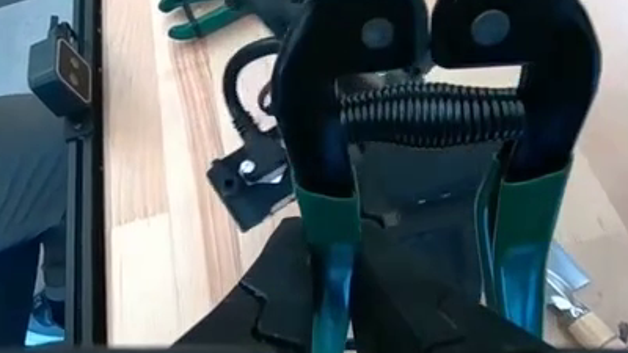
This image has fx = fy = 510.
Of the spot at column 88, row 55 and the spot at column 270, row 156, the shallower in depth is the spot at column 270, row 156.
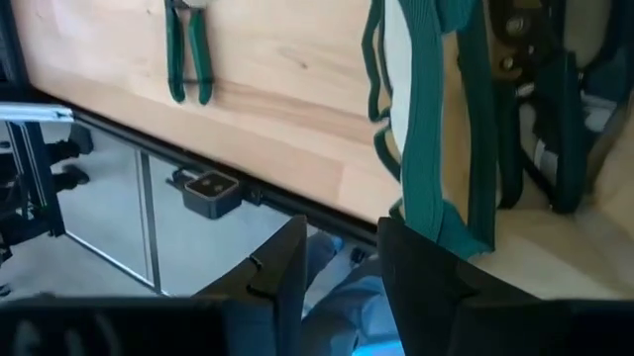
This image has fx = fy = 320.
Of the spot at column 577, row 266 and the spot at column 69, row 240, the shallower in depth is the spot at column 577, row 266.
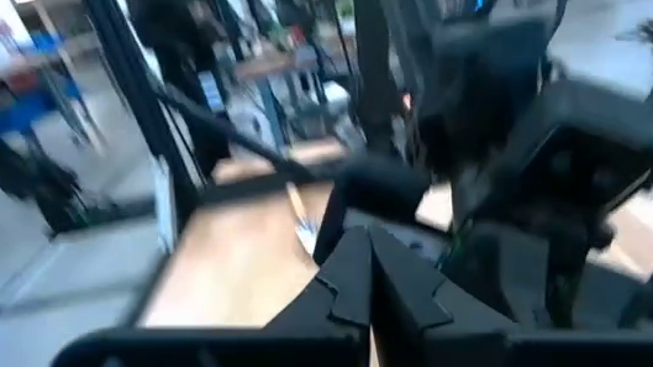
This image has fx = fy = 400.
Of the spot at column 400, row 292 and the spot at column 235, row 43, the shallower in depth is the spot at column 400, row 292.
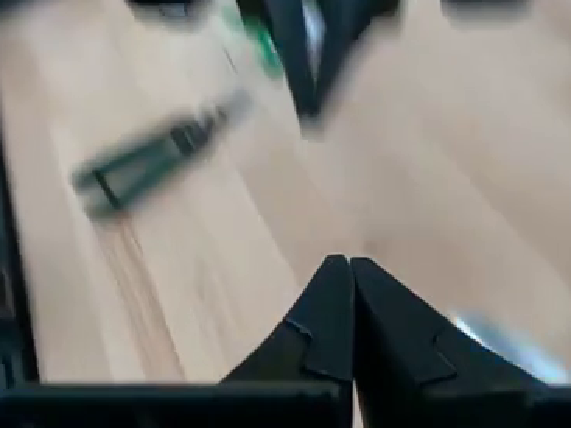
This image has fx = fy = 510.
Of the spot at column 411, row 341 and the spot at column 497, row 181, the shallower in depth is the spot at column 411, row 341.
